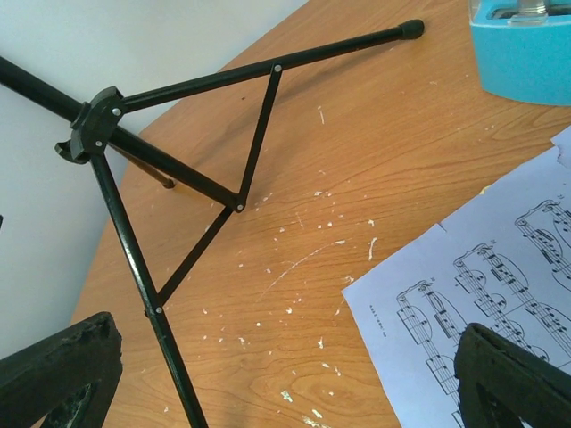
- teleop check: sideways distance from claw to the white page?
- Right: 12.2 cm
- From the fingertips, how far forward (along the gripper axis) is the white page?
- 11.9 cm
